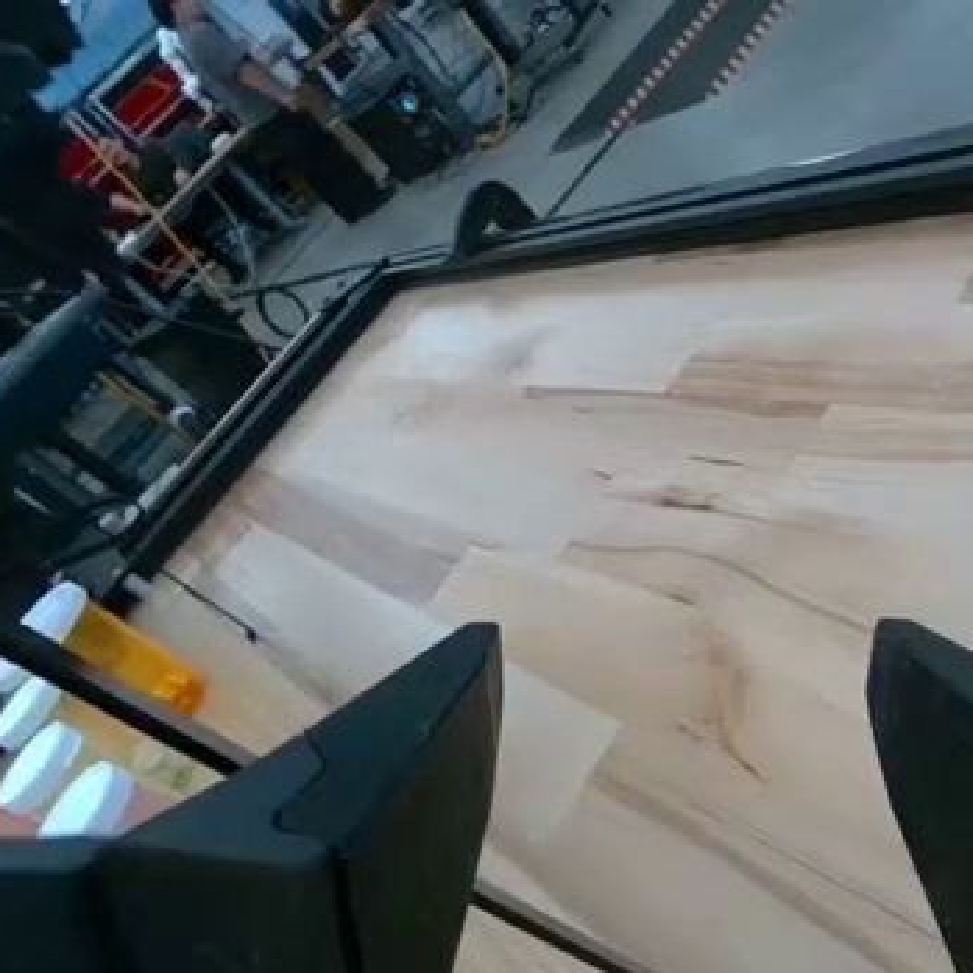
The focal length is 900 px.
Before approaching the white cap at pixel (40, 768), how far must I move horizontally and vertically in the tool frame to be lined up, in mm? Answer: In the tool frame, pointing the fingers straight at the white cap at pixel (40, 768) calls for a shift of 172 mm to the left and 105 mm down.
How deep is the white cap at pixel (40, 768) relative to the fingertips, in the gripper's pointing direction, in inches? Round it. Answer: The axial distance from the jaws to the white cap at pixel (40, 768) is 5 in.
